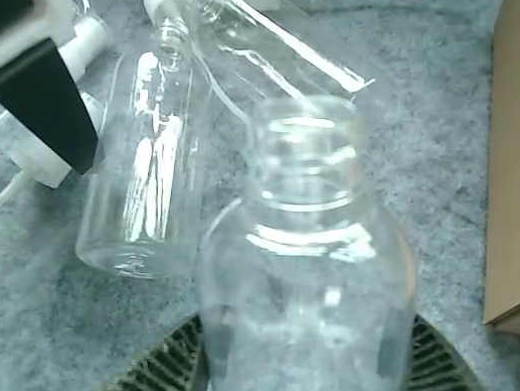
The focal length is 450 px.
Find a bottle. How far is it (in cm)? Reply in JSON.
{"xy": [138, 231], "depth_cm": 15.8}
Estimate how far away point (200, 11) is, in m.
0.227
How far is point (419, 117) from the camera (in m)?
0.207
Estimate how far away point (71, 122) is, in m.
0.156
